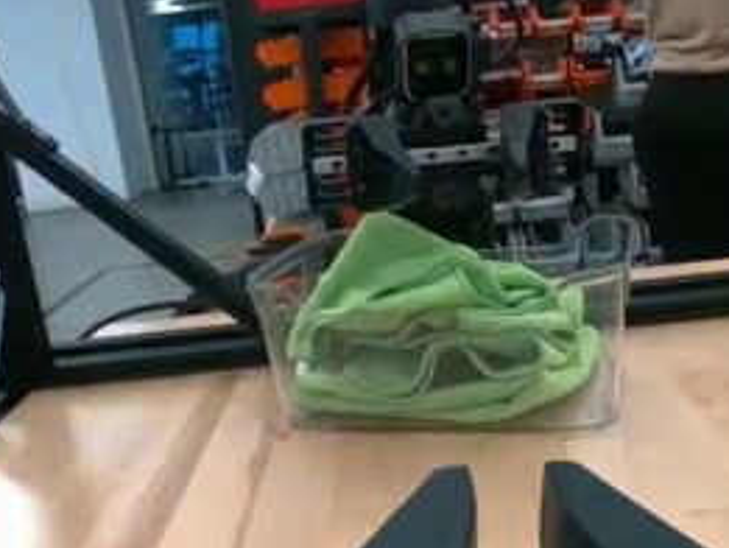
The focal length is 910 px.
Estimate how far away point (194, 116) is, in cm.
567.9
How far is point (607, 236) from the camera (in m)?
0.63
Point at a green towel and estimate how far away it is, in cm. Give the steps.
Location: (439, 336)
Opposite edges: (310, 296), (559, 396)
Size in the image = sqrt((559 - 310)^2 + (396 - 296)^2) = 268 px
Physical size: about 17.5 cm
Depth = focal length * physical size / size in the image = 910 * 17.5 / 268 = 59.4 cm
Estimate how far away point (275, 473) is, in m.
0.56
